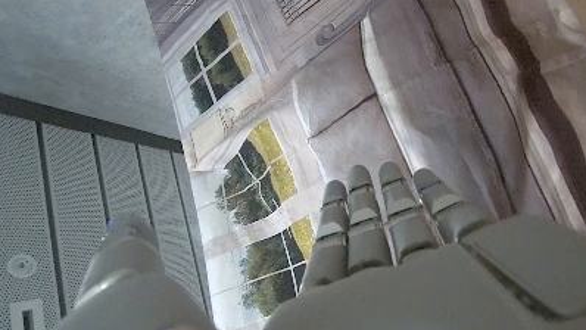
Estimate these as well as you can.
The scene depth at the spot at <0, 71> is four feet.
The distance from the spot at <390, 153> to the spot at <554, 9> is one foot.
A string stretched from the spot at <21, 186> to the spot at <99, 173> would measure one foot.
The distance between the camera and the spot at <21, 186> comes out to four feet.
